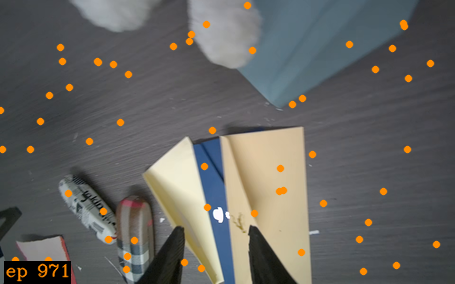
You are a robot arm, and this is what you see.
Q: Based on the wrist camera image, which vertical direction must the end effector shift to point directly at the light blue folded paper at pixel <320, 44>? up
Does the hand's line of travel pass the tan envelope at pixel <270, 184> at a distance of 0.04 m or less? no
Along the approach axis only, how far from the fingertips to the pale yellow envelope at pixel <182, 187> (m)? ~0.146 m
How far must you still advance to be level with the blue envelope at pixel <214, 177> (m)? ~0.135 m
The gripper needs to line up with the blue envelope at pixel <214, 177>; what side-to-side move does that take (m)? left 0.010 m
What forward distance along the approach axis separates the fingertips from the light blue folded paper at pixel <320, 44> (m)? ~0.163 m
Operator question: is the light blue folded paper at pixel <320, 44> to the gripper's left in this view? no
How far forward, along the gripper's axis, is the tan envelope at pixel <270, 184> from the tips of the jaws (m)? ~0.116 m
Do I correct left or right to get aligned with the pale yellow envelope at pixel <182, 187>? left
